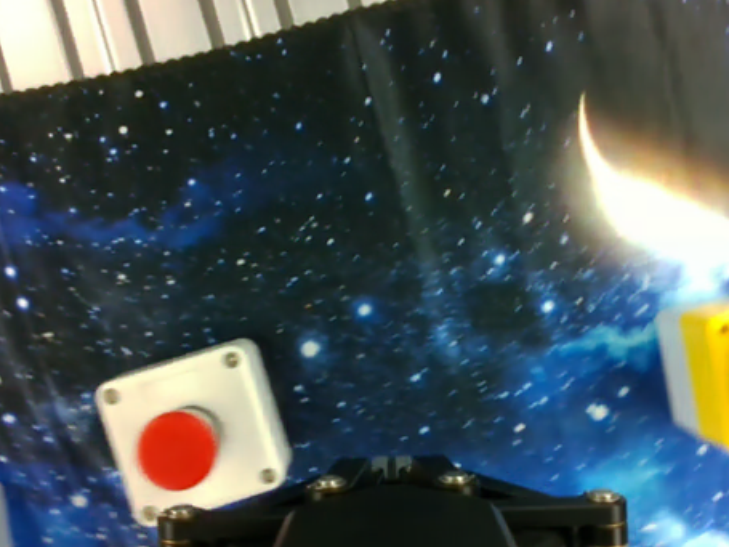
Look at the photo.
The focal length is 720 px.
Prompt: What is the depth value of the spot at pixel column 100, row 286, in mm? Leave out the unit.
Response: 405

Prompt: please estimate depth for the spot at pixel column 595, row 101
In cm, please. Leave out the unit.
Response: 40.8

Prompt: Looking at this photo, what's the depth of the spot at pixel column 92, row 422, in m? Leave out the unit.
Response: 0.405

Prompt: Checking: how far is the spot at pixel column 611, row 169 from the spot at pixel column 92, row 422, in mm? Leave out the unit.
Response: 323

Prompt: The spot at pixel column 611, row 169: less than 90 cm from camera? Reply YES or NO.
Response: YES

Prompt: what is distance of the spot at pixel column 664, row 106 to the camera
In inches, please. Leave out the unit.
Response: 16.1

